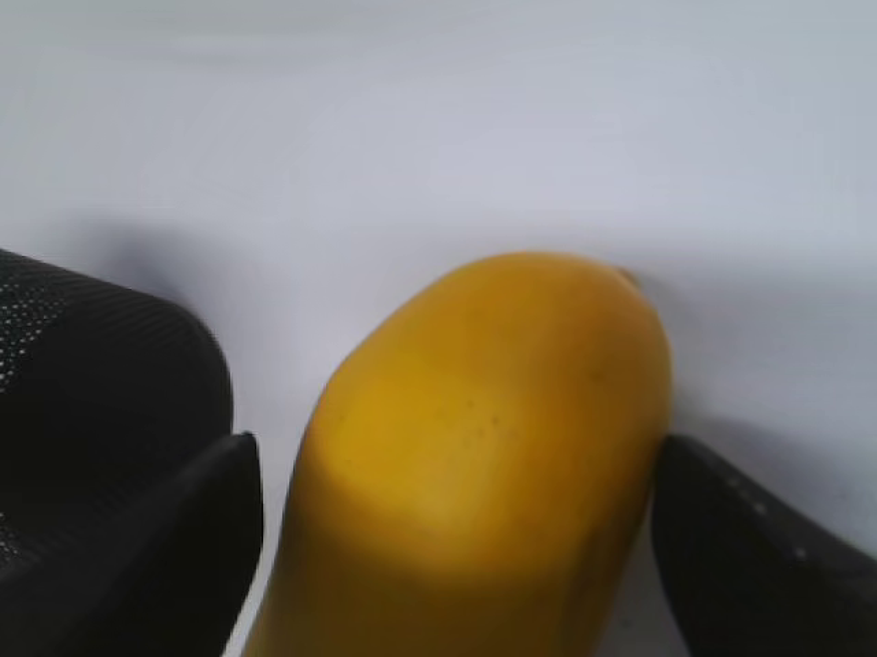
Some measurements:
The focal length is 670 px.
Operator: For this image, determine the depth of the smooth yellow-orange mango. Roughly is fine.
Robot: The camera sees the smooth yellow-orange mango at a depth of 9 cm.
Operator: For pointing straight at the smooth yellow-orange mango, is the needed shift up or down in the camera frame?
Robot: To be aimed dead at the smooth yellow-orange mango, I should move in my camera view up.
